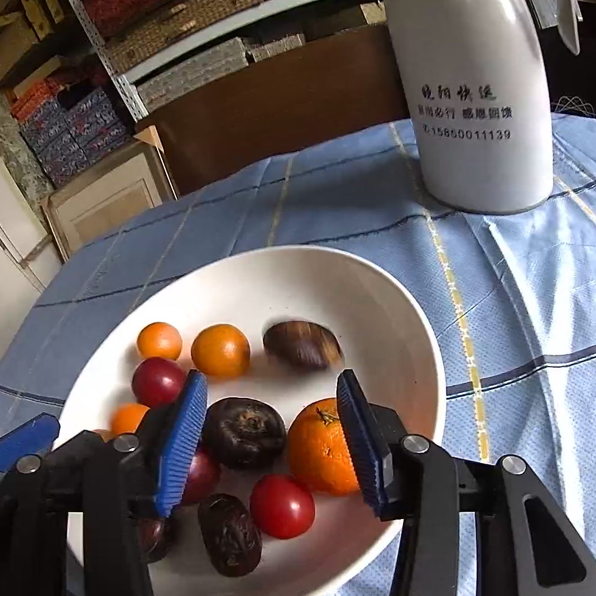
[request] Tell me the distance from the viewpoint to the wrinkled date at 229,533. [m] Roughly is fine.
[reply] 0.11
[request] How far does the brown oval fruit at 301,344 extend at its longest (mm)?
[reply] 43
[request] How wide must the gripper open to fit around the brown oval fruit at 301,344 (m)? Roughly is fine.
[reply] 0.03
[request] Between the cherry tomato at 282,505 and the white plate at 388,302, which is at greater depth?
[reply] white plate
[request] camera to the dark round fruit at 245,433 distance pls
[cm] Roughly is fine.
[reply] 15
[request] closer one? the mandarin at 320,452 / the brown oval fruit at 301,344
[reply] mandarin
